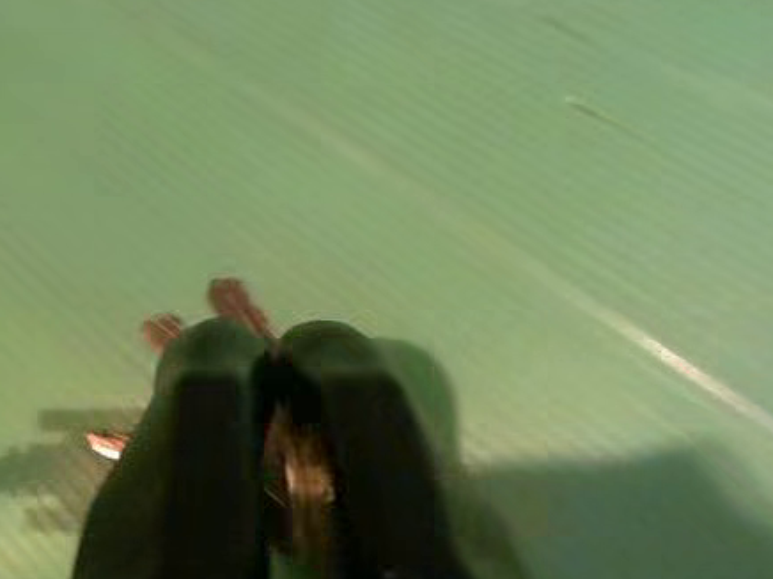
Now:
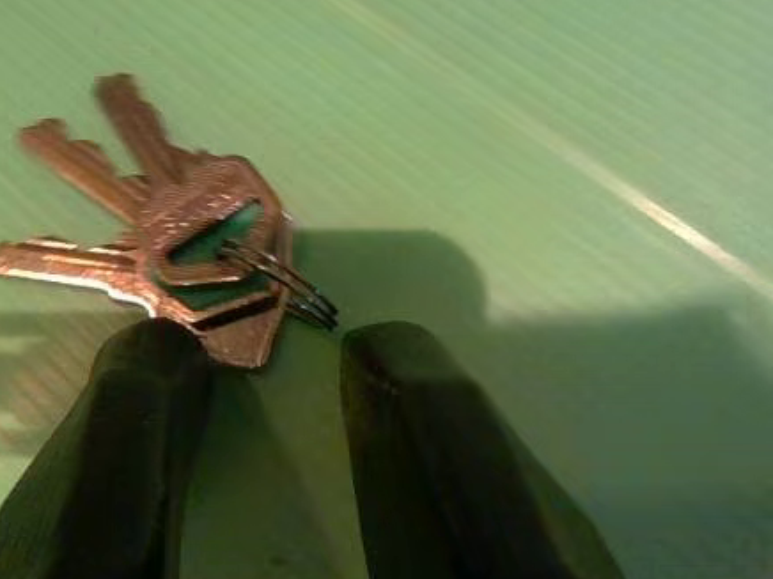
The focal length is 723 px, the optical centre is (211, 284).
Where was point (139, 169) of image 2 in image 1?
moved
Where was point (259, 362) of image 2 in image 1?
moved
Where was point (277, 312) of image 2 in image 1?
moved
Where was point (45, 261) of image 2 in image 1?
moved
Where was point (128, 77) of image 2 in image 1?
moved
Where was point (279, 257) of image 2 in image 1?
moved
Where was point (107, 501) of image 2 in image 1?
on the gripper
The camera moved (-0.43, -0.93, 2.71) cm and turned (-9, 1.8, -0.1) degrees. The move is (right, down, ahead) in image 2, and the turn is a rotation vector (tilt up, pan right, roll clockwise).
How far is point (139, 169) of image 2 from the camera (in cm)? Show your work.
Same point in image 1: it moved, so can't triangulate
Estimated depth ~ 12.0 cm
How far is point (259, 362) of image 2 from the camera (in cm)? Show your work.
Same point in image 1: it moved, so can't triangulate
Estimated depth ~ 10.9 cm
